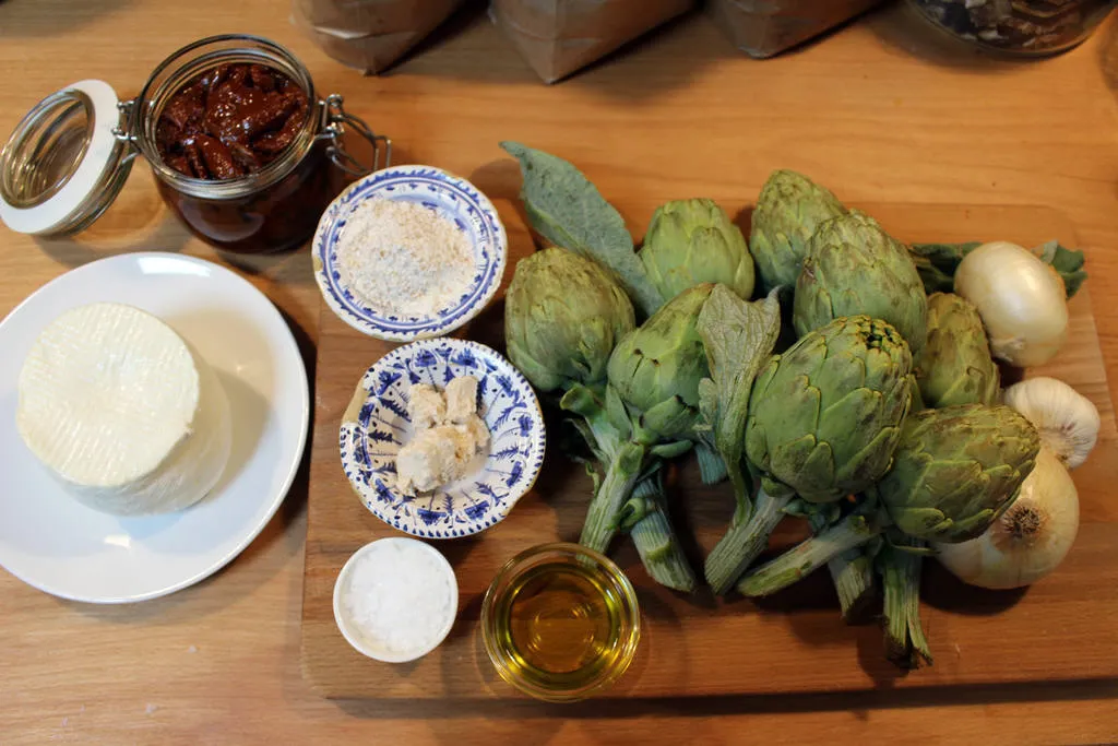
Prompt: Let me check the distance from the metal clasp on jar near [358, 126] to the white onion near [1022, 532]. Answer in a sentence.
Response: A string stretched from the metal clasp on jar near [358, 126] to the white onion near [1022, 532] would measure 46.4 centimetres.

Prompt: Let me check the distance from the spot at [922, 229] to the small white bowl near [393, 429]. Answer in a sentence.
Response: A string stretched from the spot at [922, 229] to the small white bowl near [393, 429] would measure 36.1 centimetres.

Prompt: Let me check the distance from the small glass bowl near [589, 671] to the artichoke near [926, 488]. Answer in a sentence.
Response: A string stretched from the small glass bowl near [589, 671] to the artichoke near [926, 488] would measure 19.4 centimetres.

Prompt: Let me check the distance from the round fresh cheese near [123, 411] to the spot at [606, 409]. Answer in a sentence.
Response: A string stretched from the round fresh cheese near [123, 411] to the spot at [606, 409] would measure 25.3 centimetres.

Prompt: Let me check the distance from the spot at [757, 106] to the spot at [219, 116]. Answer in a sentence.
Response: A string stretched from the spot at [757, 106] to the spot at [219, 116] would measure 35.7 centimetres.

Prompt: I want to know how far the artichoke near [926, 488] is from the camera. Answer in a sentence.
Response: From the viewpoint of this photo, the artichoke near [926, 488] is 54.6 centimetres away.

